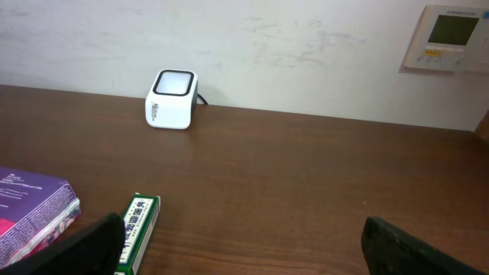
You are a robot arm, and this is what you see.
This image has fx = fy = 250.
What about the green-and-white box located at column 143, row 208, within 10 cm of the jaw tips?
no

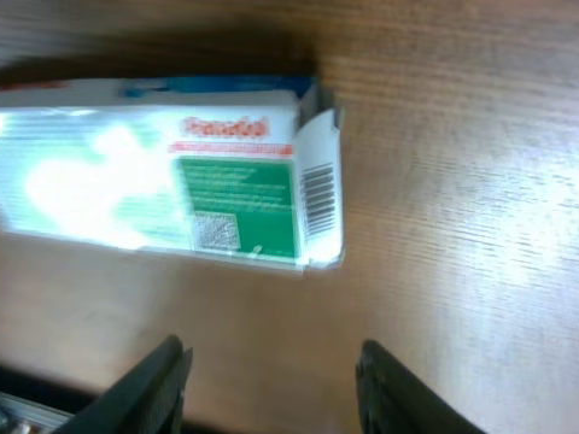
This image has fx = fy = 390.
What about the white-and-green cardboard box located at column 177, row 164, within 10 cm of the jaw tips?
yes

